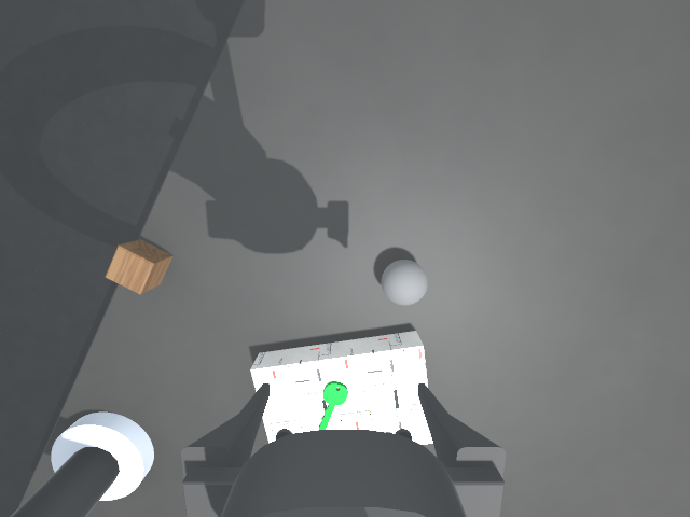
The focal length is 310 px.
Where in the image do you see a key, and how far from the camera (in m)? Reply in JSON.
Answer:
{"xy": [332, 400], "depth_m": 0.270}

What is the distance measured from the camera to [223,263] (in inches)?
10.91

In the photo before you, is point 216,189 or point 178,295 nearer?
point 216,189

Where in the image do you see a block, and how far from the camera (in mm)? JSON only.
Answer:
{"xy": [138, 266], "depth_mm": 247}

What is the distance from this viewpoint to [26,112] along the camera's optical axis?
87.9 cm

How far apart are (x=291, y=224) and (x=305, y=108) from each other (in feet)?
0.309

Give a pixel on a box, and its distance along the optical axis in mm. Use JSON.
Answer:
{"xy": [366, 376], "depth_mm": 269}

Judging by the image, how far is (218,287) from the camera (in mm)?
282

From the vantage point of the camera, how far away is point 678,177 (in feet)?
0.850

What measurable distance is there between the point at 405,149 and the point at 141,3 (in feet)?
3.277

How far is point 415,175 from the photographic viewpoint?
0.260 metres

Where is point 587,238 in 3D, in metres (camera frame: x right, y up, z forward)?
(0.211, 0.017, 0.271)

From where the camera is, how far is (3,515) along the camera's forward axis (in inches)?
47.40

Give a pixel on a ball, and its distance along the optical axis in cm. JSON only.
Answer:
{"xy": [404, 282], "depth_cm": 24.2}

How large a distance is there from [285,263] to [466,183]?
17.0 centimetres

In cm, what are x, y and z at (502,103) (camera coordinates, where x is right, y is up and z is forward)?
(12.5, 12.3, 24.7)

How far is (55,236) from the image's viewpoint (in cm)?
95.8

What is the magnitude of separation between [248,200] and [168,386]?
0.201m

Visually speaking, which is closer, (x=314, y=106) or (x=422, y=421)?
(x=314, y=106)

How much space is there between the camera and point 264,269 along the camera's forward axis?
0.278 meters
